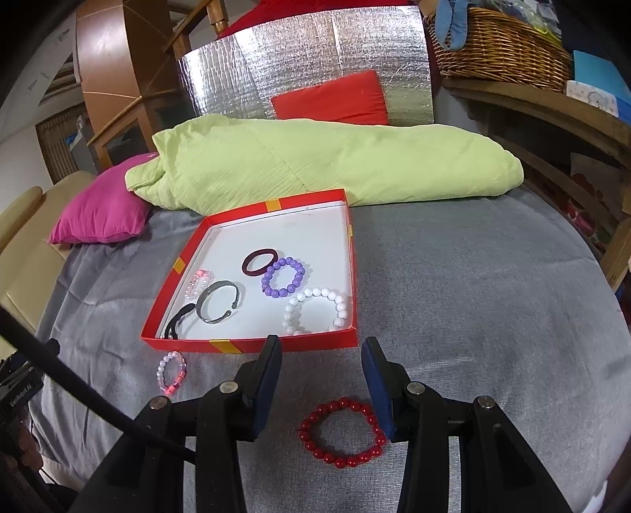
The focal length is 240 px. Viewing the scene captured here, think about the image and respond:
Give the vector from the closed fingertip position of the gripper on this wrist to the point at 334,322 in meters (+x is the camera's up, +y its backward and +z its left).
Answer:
(-0.006, -0.098, -0.013)

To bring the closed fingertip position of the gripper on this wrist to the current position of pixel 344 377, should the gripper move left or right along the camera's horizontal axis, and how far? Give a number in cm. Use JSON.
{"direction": "right", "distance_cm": 2.1}

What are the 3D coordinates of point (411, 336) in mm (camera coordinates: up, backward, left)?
(-54, -211, -85)

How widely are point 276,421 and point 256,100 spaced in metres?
1.054

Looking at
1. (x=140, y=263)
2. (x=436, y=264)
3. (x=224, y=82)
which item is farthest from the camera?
(x=224, y=82)

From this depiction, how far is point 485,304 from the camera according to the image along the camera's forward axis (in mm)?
215

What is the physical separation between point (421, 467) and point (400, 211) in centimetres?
37.1

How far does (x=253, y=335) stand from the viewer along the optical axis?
24.4 centimetres

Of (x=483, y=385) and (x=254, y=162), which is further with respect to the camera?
(x=254, y=162)

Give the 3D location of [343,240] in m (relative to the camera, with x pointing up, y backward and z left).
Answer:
(0.050, -0.323, -0.032)

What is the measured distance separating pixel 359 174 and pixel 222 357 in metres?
0.336

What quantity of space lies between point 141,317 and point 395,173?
0.468 metres

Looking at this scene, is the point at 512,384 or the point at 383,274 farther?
the point at 383,274

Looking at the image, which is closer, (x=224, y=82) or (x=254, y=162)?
(x=254, y=162)

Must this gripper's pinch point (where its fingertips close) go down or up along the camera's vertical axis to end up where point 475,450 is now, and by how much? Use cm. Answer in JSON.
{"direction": "down", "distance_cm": 1.6}

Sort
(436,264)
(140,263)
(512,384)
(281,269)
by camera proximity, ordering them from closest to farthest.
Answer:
1. (512,384)
2. (436,264)
3. (281,269)
4. (140,263)

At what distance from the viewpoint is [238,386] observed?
0.077 m

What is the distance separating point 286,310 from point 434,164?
323mm

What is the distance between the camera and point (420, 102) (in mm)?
682

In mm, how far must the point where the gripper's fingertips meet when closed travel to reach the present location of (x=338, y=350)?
94

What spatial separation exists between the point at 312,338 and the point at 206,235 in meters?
0.326

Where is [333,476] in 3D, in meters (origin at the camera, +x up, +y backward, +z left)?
(-0.148, -0.137, -0.010)

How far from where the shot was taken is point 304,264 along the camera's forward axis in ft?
0.990

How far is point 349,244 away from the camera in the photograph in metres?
0.290

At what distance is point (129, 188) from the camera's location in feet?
1.447

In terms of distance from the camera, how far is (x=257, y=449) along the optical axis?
15.9 centimetres

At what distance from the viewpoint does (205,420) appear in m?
0.059
